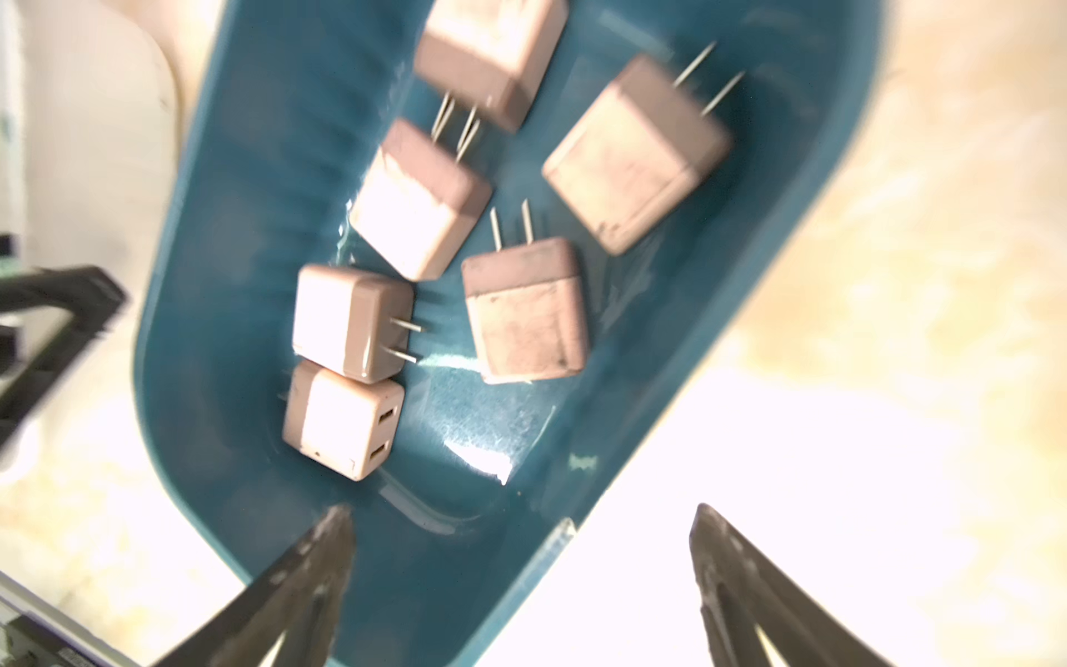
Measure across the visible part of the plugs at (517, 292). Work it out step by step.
Physical size ≈ 4.3 cm
Edge pixels: (466, 300), (581, 284)
Size in pixels = √((581 − 466)² + (300 − 284)²) = 116 px
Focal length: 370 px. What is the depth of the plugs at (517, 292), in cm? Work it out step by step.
Depth = focal length × physical size ÷ size in pixels = 370 × 4.3 ÷ 116 = 13.7 cm
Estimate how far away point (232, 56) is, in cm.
12.2
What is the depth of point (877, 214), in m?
0.120
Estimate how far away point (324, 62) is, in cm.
14.3
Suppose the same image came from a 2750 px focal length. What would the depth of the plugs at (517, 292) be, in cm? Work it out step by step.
Depth = focal length × physical size ÷ size in pixels = 2750 × 4.3 ÷ 116 = 101.9 cm
